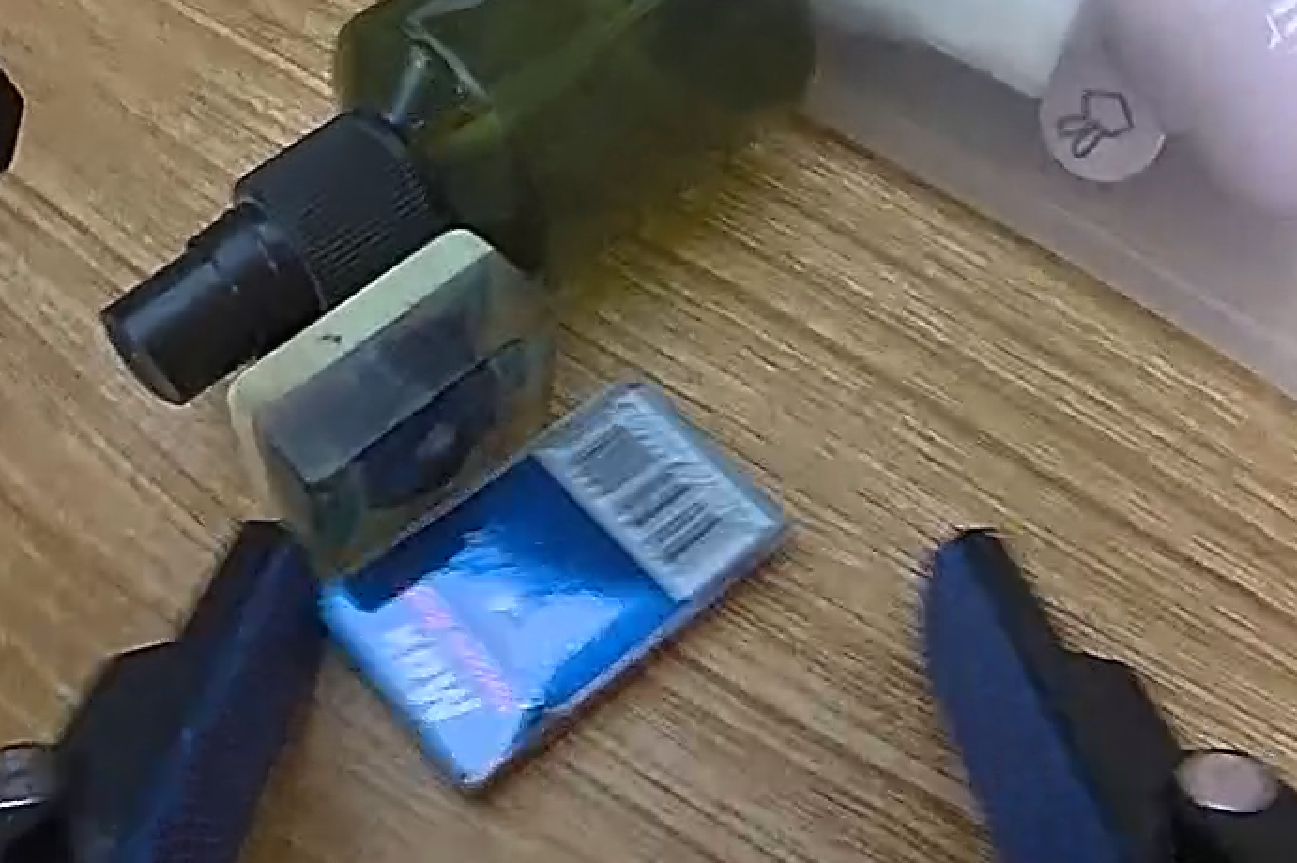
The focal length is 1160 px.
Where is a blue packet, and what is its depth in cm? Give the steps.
Pixel: (502, 612)
Endpoints: (485, 483), (629, 666)
Size in pixels = √((629 − 485)² + (666 − 483)²) = 233 px
True size ≈ 2.6 cm
Distance = focal length × true size / size in pixels = 1160 × 2.6 / 233 = 12.9 cm
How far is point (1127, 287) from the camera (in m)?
0.158
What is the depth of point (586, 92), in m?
0.133
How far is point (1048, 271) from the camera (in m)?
0.167
